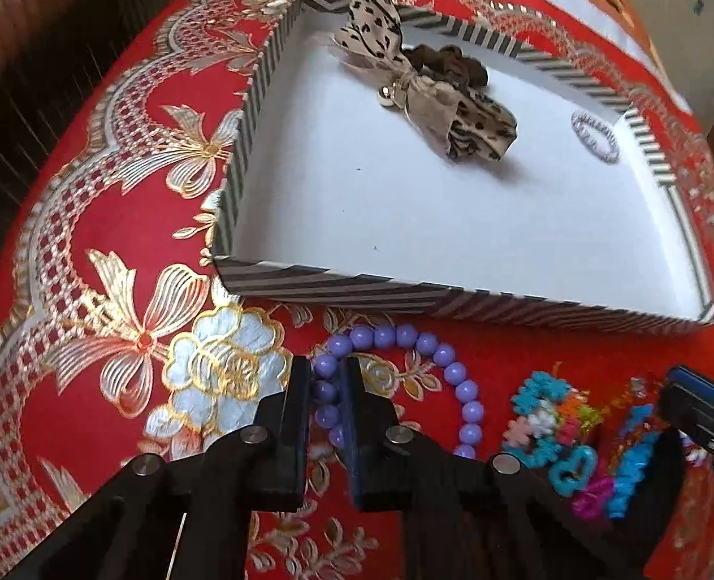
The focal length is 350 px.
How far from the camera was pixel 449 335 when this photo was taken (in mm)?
147

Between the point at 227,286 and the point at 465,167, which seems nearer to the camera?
the point at 227,286

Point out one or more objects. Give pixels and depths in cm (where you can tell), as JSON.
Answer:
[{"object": "small silver ring bracelet", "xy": [594, 135]}, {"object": "striped tray", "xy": [338, 287], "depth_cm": 11.5}, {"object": "leopard bow", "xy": [418, 92], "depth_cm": 17.7}, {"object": "purple bead bracelet", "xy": [435, 355]}, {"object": "dark scrunchie", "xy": [451, 61], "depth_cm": 19.3}]

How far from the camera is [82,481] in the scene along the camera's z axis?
0.096 metres

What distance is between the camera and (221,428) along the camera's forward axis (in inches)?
4.67

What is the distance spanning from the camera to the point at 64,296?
121mm

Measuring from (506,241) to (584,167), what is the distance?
12.6 centimetres

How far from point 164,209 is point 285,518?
147mm

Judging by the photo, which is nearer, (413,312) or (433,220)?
(413,312)

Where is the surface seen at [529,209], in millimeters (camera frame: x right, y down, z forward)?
(102, -46, 183)

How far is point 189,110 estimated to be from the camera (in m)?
0.170

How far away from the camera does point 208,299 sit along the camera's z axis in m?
0.135

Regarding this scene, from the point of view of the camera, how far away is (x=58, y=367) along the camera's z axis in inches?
4.33

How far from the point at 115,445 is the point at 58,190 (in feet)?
0.474

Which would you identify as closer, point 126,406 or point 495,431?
point 126,406

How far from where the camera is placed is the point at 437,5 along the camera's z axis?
248 mm

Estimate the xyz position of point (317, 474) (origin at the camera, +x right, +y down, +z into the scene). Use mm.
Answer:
(-14, 70, 119)

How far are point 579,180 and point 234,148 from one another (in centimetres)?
22.6
